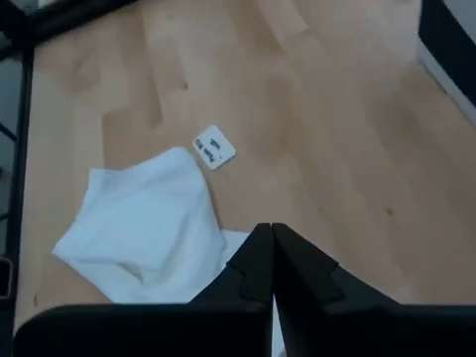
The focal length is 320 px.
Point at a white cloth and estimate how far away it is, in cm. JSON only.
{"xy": [144, 223], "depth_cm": 31.6}
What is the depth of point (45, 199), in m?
0.405
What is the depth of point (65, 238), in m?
0.342
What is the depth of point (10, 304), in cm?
34.2
